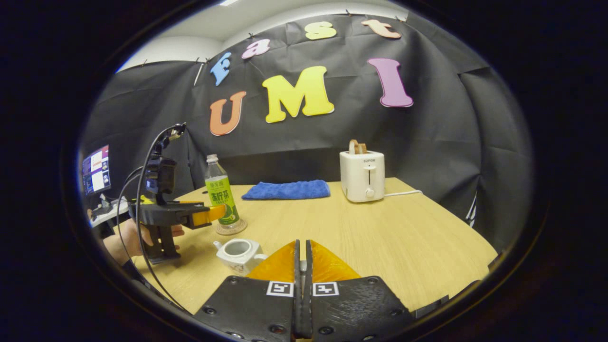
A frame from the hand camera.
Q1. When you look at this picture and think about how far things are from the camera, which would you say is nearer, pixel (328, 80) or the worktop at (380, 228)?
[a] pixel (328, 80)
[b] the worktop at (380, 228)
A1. [b] the worktop at (380, 228)

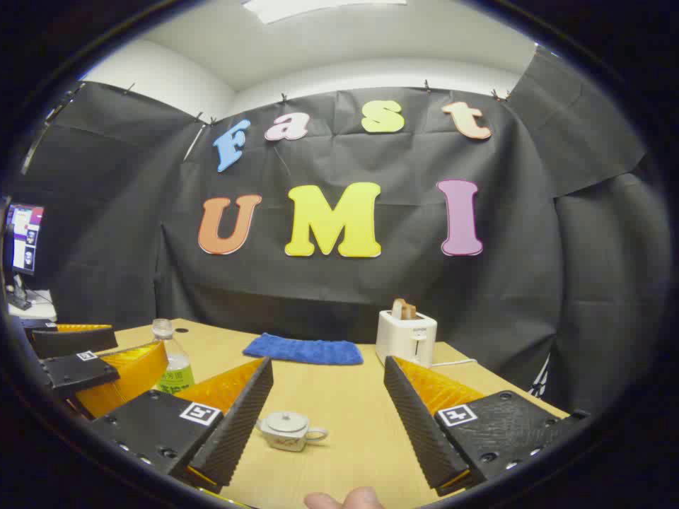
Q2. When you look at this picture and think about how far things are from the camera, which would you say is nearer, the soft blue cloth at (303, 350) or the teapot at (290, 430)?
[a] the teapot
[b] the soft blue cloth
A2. [a] the teapot

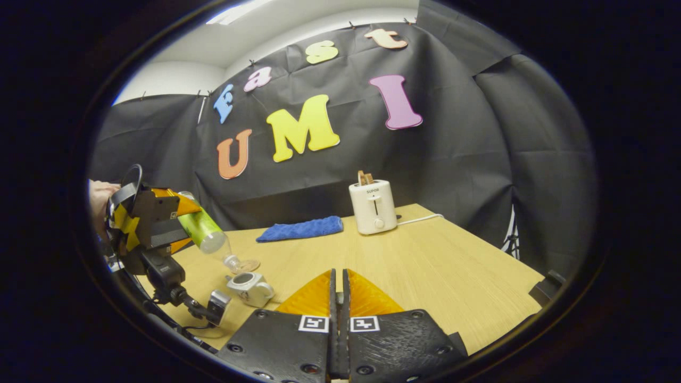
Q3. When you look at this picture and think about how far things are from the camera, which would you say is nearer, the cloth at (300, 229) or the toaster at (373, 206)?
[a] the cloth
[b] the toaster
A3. [b] the toaster

